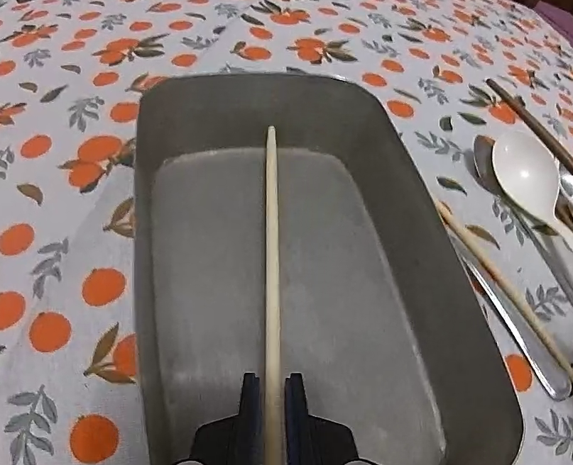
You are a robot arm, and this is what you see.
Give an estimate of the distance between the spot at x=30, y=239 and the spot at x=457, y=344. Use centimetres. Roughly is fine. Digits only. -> 21
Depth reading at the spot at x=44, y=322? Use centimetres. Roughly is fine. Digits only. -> 17
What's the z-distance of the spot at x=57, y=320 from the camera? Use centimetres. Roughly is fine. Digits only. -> 18
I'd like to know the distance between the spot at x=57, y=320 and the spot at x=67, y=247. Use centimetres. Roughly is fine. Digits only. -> 4
